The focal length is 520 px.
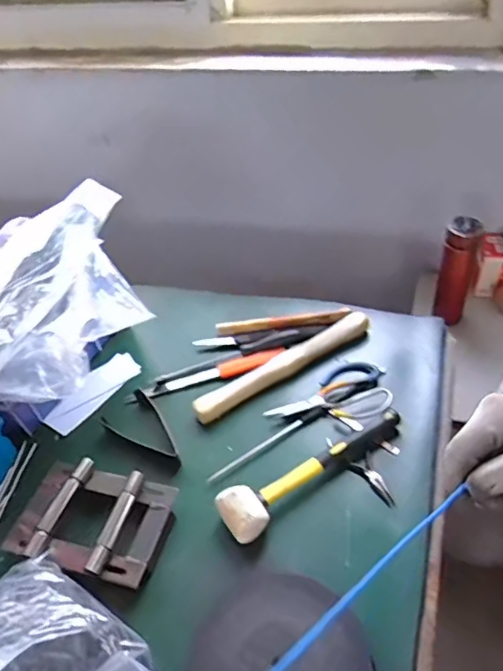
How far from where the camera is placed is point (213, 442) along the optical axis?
31.06 inches

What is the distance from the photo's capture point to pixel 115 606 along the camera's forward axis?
622 millimetres

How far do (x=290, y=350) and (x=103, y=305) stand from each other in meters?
0.312

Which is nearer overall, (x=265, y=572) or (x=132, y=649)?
(x=132, y=649)

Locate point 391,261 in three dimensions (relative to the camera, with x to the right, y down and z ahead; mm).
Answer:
(404, -211, 1500)

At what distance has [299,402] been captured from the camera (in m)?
0.810

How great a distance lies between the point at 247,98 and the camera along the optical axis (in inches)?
53.70

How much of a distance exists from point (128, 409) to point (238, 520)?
28.7 centimetres

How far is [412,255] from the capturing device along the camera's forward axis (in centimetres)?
141.3

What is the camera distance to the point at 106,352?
3.183 feet

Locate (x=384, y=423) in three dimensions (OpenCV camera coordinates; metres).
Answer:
(0.192, 0.128, 0.742)

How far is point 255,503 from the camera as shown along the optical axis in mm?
664

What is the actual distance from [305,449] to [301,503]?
0.352 ft

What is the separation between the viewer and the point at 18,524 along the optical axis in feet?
2.298

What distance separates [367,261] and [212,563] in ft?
3.661

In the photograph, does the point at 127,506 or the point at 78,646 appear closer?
the point at 78,646

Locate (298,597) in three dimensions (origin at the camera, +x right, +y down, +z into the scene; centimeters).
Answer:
(5.5, 30.3, 58.5)

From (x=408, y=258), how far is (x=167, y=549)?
104.9 centimetres

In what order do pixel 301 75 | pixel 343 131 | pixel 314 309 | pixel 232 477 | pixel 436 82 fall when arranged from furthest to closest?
pixel 343 131 → pixel 301 75 → pixel 436 82 → pixel 314 309 → pixel 232 477

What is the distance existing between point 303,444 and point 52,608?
387 millimetres

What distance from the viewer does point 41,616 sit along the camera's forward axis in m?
0.563

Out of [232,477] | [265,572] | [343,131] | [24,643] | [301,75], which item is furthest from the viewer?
[343,131]

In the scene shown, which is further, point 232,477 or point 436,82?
point 436,82
